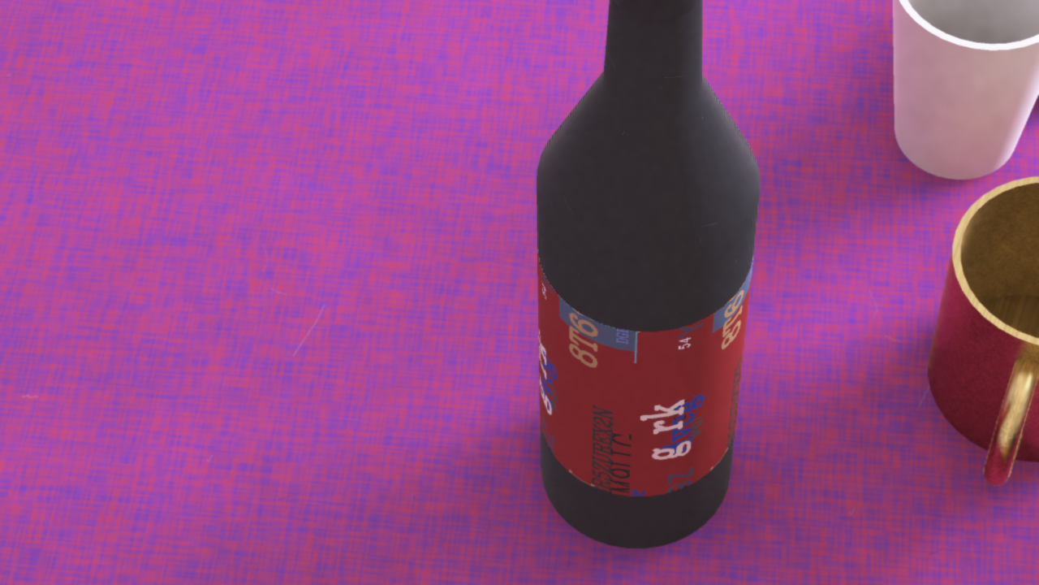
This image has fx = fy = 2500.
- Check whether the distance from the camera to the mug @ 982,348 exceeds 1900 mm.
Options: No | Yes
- No
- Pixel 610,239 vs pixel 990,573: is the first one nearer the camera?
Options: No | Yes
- Yes
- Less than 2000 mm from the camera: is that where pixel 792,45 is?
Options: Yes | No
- Yes
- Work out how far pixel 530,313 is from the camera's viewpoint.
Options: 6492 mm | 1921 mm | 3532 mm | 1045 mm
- 1045 mm
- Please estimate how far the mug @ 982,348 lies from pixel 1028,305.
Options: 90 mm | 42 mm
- 90 mm
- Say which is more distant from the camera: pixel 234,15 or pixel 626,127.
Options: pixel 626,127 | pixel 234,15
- pixel 234,15
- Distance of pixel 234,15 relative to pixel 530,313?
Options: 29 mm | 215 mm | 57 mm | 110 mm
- 215 mm
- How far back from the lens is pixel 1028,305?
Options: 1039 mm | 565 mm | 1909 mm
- 1039 mm
